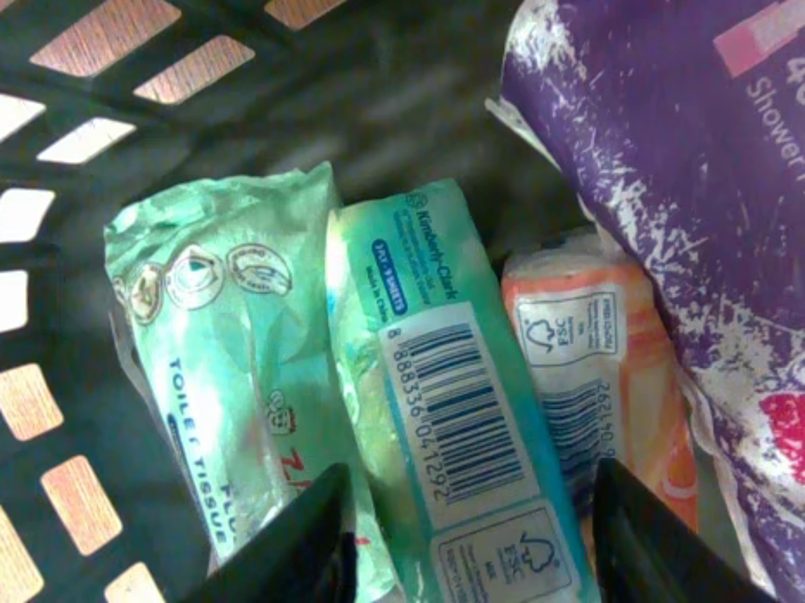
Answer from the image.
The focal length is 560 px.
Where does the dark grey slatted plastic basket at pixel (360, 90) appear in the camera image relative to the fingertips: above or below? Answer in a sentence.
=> The dark grey slatted plastic basket at pixel (360, 90) appears above the fingertips in the camera image.
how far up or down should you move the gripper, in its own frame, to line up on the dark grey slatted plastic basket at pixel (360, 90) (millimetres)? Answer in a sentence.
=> The up/down offset of the dark grey slatted plastic basket at pixel (360, 90) from the tool axis, in the gripper's frame, is 56 mm up.
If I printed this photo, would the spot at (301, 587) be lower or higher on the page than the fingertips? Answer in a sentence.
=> The spot at (301, 587) is lower in the photo.
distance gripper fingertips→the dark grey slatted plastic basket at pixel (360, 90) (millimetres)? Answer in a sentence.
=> Measured at the fingertips, my distance to the dark grey slatted plastic basket is 100 mm.
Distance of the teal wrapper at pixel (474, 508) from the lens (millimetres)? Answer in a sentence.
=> The z-distance from the camera to the teal wrapper at pixel (474, 508) is 86 mm.
